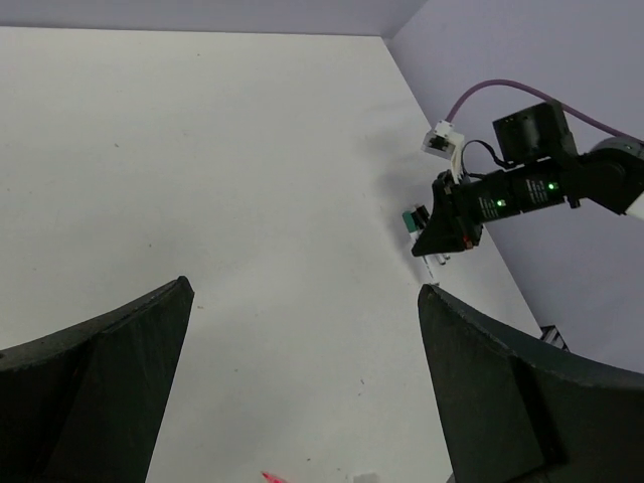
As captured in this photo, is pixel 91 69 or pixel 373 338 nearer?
pixel 91 69

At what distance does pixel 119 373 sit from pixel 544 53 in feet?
2.67

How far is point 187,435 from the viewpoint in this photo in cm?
36.6

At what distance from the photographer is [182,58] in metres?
0.51

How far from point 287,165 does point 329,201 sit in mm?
80

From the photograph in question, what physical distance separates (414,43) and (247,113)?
475 mm

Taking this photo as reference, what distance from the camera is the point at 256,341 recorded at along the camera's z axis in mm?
437

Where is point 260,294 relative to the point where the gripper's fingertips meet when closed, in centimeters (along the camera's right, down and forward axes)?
(-6.5, 4.1, 31.1)

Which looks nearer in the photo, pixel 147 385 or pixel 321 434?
pixel 147 385

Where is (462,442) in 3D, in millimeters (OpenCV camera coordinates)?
(37, 52, 103)

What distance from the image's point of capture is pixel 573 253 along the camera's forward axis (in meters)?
0.75

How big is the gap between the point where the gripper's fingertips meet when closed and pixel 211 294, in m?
0.30

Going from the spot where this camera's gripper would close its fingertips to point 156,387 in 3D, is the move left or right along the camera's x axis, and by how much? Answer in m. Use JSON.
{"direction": "left", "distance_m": 0.044}

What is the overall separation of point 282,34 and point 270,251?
1.256 ft

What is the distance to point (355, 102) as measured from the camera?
0.69 metres

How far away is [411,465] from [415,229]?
0.34 meters

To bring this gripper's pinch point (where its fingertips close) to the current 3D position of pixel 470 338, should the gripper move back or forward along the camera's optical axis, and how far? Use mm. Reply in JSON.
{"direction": "back", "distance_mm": 52}

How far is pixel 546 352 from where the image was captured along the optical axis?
0.08 meters

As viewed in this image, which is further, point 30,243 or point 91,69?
point 91,69

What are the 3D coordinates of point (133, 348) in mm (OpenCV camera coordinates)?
(-50, 28, 104)

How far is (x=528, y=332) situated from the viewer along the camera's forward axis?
0.77 m

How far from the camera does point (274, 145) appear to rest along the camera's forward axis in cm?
55.0

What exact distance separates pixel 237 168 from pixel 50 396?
45.0 centimetres

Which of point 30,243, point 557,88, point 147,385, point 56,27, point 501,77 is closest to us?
point 147,385

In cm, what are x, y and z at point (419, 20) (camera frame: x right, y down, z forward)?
(20.1, -45.7, 79.8)

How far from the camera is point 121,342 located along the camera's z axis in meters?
0.10

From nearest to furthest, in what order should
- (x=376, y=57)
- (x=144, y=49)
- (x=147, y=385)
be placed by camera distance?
(x=147, y=385) → (x=144, y=49) → (x=376, y=57)
